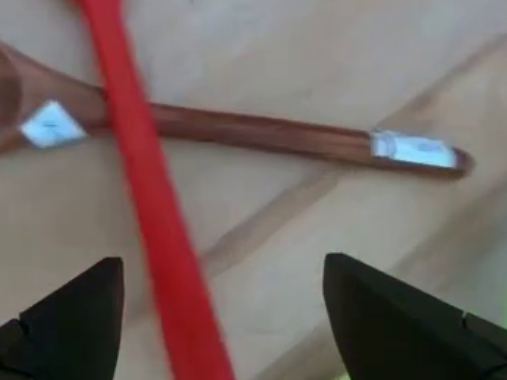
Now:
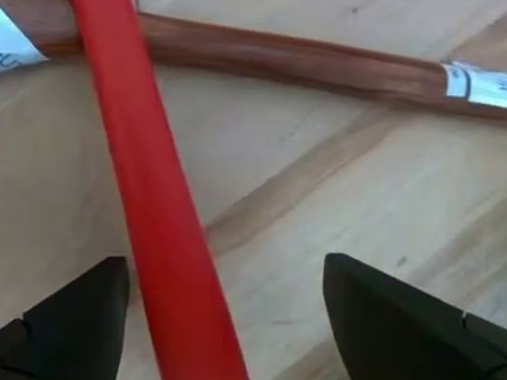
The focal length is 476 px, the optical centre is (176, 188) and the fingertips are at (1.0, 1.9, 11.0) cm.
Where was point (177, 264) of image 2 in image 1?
[180, 275]
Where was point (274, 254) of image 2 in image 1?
[253, 277]
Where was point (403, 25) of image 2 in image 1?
[340, 105]
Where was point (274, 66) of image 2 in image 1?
[247, 137]
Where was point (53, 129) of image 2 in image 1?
[90, 184]
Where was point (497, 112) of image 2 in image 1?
[417, 167]
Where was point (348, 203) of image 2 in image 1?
[308, 237]
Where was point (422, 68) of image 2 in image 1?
[355, 136]
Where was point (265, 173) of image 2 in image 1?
[244, 215]
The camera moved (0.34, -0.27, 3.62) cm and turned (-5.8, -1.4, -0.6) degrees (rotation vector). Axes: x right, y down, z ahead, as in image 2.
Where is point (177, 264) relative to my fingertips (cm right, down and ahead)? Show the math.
Same point in image 1: (180, 275)
Lens distortion: small
With the camera's turn undone = (180, 275) rotated by (5.8, 1.4, 0.6) degrees = (191, 226)
Parallax in y = 226 - 264 = -38 px
Pixels from centre = 226 - 188 = 38 px
Depth = (focal length · move down - pixels from centre · move ahead) / parallax = (476 · (-0.27) - 38 · 3.62) / (-38) = (-128.52 - 137.56) / (-38) = -266.08 / (-38) = 7.0 cm
Right of the camera = (x - centre x) · depth / focal length = (177 - 176) · 7.0 / 476 = 0.0 cm
Down from the camera = (y - centre y) · depth / focal length = (264 - 188) · 7.0 / 476 = 1.1 cm
From the fingertips = (right, down, depth) - fingertips = (0.0, 1.1, 7.0) - (1.0, 1.9, 11.0) = (-1.0, -0.8, -4.0) cm
Between the fingers? no
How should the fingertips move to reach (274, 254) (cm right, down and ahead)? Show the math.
Same point in image 1: (253, 277)
Lens distortion: small
With the camera's turn undone = (253, 277) rotated by (5.8, 1.4, 0.6) degrees = (263, 229)
Parallax in y = 229 - 254 = -25 px
Pixels from centre = 229 - 188 = 41 px
Depth = (focal length · move down - pixels from centre · move ahead) / parallax = (476 · (-0.27) - 41 · 3.62) / (-25) = (-128.52 - 148.42) / (-25) = -276.94 / (-25) = 11.1 cm
Right of the camera = (x - centre x) · depth / focal length = (274 - 176) · 11.1 / 476 = 2.3 cm
Down from the camera = (y - centre y) · depth / focal length = (254 - 188) · 11.1 / 476 = 1.5 cm
From the fingertips = (right, down, depth) - fingertips = (2.3, 1.5, 11.1) - (1.0, 1.9, 11.0) = (1.3, -0.4, 0.1) cm
Between the fingers? yes
